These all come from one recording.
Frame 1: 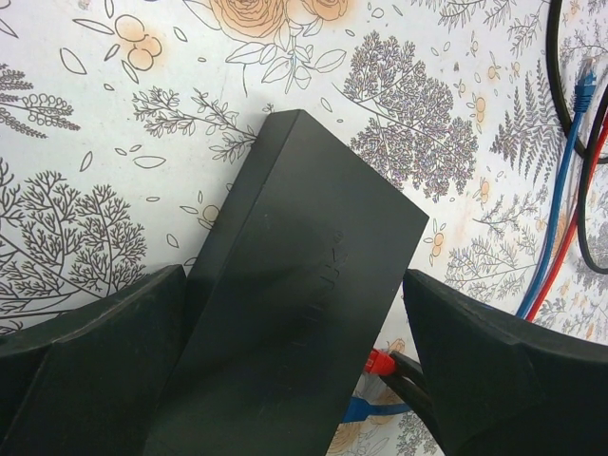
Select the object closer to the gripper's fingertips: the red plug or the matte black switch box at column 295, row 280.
the matte black switch box

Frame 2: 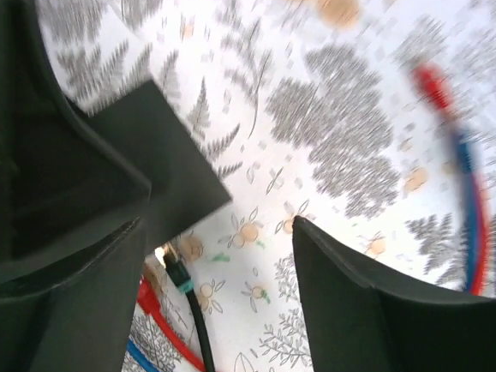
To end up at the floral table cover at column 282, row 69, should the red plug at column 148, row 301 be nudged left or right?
right

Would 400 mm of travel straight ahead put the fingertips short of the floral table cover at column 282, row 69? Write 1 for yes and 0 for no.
0

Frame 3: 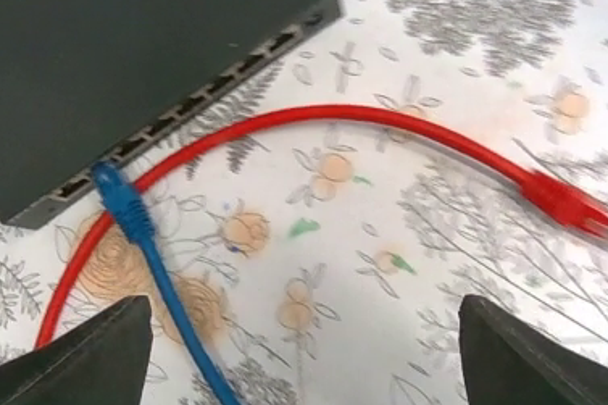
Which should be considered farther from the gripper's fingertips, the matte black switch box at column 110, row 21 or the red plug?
the matte black switch box

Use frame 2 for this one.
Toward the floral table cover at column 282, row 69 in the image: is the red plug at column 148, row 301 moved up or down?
up

